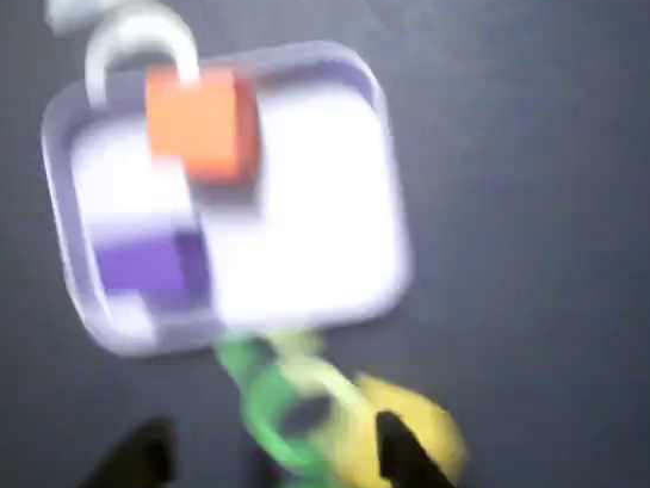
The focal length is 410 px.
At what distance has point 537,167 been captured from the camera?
0.15m

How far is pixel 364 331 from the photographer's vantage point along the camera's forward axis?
0.500 feet

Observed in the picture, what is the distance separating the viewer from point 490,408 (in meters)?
0.15

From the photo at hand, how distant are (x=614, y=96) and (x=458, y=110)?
5.4 cm

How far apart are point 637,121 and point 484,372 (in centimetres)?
10.3

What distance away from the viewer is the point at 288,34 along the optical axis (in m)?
0.15

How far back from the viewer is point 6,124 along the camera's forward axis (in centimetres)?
16.0

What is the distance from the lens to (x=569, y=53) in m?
0.15

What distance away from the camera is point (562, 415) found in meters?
0.15

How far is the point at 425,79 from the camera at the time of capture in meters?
0.15

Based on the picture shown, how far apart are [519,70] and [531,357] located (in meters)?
0.10

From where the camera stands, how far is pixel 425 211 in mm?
149

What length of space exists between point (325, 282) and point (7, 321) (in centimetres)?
12.7

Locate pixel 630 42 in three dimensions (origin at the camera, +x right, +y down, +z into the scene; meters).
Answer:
(0.106, -0.070, 0.146)

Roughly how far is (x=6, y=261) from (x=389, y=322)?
15.0 centimetres

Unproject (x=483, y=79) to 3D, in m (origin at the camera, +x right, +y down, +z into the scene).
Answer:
(0.056, -0.058, 0.149)

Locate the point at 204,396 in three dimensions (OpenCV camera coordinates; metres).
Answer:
(-0.046, 0.058, 0.157)

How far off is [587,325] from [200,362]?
14.2 centimetres
